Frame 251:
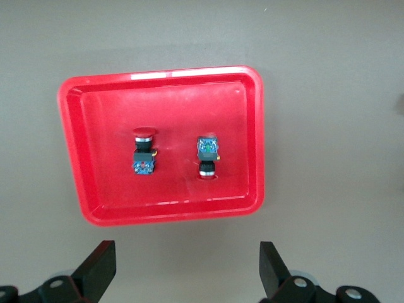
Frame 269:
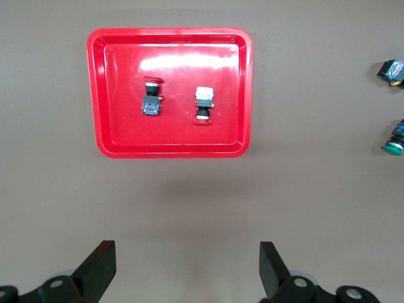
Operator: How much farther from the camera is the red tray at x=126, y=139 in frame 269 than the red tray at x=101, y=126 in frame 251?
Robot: 12.6 centimeters
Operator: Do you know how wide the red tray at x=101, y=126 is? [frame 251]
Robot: 33.4 centimeters
